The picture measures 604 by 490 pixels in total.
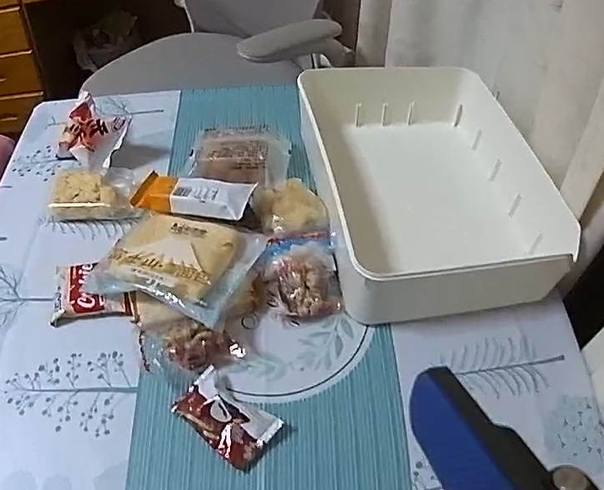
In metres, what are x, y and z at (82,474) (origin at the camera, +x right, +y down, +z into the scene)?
(-0.172, 0.193, 0.363)

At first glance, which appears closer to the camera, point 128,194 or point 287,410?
point 287,410

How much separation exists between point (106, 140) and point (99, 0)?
1.406 m

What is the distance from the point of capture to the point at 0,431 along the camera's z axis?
1.227ft

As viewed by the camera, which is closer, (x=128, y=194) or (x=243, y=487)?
(x=243, y=487)

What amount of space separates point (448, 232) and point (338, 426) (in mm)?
261

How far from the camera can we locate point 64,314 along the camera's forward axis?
1.490 feet

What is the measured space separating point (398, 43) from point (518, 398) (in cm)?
55.6

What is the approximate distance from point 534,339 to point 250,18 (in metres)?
0.907

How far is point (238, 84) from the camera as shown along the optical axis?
108.4 centimetres

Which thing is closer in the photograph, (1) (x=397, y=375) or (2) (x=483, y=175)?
(1) (x=397, y=375)

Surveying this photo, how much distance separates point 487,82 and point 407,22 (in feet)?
0.499

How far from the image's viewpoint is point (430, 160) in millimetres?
642

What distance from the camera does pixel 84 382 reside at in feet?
1.373

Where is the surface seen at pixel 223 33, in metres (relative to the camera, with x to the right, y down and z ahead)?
(-0.185, -0.541, 1.216)

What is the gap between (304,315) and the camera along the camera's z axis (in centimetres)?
48.6

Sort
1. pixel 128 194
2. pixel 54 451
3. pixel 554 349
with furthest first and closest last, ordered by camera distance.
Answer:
pixel 128 194 → pixel 554 349 → pixel 54 451

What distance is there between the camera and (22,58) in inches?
51.97

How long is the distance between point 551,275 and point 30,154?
2.146ft

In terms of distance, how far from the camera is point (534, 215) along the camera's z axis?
53.9 centimetres

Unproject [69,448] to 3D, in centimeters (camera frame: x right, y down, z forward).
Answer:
(-18.9, 17.6, 37.6)

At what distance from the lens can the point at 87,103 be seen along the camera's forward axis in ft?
1.960

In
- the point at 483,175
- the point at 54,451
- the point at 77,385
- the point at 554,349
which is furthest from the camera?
the point at 483,175
